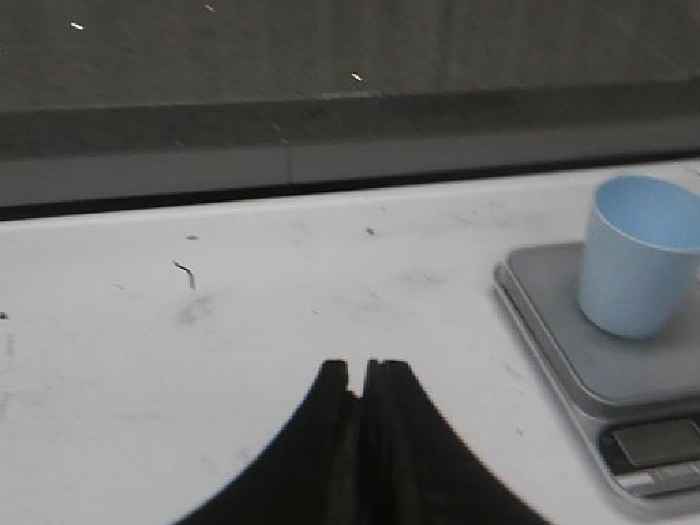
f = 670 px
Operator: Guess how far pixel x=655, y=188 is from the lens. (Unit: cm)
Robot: roughly 42.7 cm
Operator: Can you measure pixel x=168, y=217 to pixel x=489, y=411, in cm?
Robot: roughly 31.1 cm
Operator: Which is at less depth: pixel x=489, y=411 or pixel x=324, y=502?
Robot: pixel x=324, y=502
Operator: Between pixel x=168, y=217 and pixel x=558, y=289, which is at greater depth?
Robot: pixel x=168, y=217
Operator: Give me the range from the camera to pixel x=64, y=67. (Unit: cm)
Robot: roughly 55.6 cm
